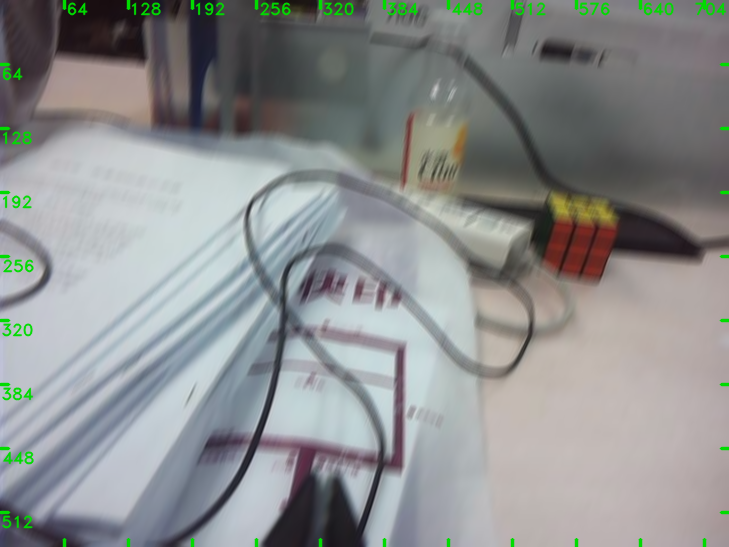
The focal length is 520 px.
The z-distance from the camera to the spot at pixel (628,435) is 324mm.
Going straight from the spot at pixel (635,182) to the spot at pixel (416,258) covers 412mm.
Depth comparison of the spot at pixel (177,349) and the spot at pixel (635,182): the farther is the spot at pixel (635,182).
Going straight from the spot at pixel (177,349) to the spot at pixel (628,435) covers 272mm.
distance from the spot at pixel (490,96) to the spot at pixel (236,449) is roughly 513mm
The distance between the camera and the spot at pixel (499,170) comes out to 668mm.
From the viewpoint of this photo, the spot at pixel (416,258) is 422mm away.
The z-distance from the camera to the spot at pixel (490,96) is 616mm.
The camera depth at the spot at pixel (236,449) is 251mm.
